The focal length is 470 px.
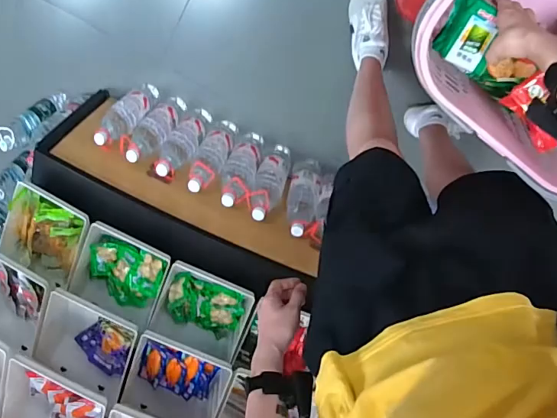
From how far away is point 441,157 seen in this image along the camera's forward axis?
1108 millimetres

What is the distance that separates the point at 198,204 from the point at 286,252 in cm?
26.1

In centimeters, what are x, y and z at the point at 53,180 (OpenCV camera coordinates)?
(-59.7, -6.2, 113.3)

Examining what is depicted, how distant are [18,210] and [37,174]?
115 mm

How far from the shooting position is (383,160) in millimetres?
856

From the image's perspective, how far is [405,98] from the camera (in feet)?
4.265

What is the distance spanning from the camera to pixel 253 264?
1.219 meters

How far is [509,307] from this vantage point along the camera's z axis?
1.523 feet

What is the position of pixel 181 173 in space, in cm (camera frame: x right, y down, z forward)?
(-26.6, -9.3, 126.9)

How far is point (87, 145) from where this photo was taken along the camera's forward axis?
47.44 inches

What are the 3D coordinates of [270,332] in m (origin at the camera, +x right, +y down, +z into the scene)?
(-0.017, 0.182, 0.685)

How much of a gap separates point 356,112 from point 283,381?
60.4 centimetres

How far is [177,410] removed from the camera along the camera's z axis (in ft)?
3.652

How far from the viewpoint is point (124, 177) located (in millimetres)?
1221

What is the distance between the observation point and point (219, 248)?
1.213 m
